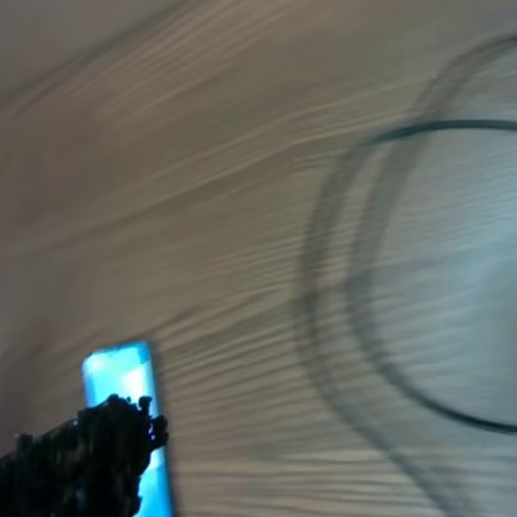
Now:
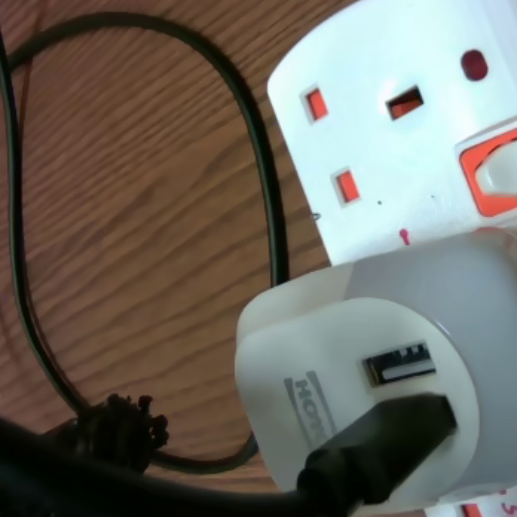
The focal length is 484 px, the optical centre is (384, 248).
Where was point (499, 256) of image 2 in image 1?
out of view
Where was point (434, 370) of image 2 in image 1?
out of view
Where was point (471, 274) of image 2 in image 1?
out of view
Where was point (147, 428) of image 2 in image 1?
on the gripper
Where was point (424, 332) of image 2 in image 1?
out of view
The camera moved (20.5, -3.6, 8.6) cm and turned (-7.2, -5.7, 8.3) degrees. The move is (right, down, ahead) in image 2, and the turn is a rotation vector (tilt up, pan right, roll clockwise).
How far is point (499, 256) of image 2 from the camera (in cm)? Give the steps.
In image 1: out of view, so can't triangulate
Depth ≈ 8.0 cm
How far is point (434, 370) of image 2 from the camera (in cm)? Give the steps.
In image 1: out of view, so can't triangulate
Depth ≈ 7.8 cm
